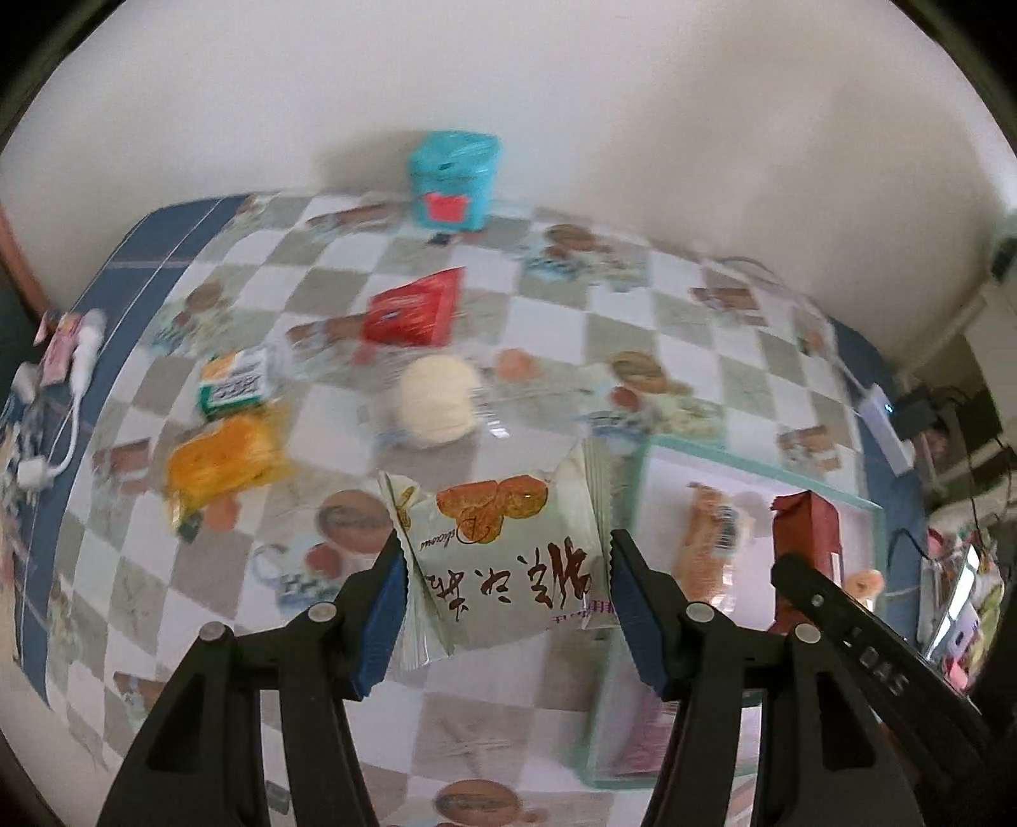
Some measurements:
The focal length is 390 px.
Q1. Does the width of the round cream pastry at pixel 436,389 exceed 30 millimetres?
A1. Yes

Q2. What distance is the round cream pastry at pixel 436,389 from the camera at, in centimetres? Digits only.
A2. 23.5

